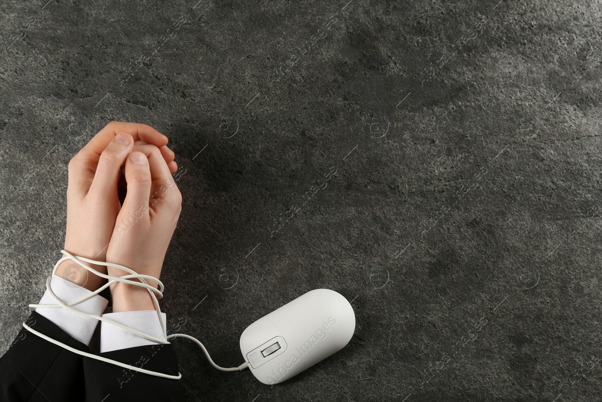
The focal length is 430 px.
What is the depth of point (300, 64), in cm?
44.2
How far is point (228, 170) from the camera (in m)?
0.435
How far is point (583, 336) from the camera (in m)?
0.413
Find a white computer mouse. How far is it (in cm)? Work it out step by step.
Location: (298, 335)
Edge pixels: (247, 362), (350, 305)
Apparent size = sqrt((350 - 247)^2 + (362 - 305)^2) = 118 px
Real size ≈ 10.5 cm
Depth = focal length * real size / apparent size = 430 * 10.5 / 118 = 38.3 cm
